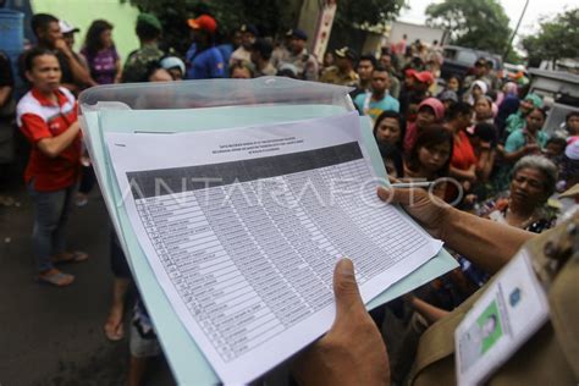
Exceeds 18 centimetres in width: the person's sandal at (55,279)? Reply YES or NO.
NO

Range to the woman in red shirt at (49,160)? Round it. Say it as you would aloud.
two hundred seventy-five centimetres

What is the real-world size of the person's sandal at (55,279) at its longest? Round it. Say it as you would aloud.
twenty-four centimetres

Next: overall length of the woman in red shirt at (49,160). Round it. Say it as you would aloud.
one hundred thirty-four centimetres

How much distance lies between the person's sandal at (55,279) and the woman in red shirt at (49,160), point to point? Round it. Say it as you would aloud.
seventy-seven centimetres

